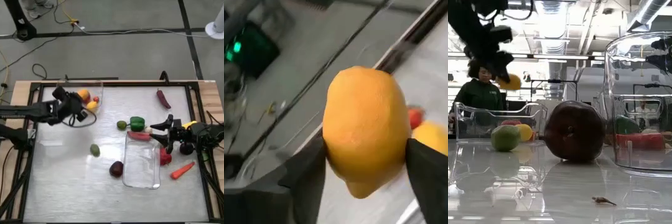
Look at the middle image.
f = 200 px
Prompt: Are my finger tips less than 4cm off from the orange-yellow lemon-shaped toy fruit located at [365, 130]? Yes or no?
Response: Yes

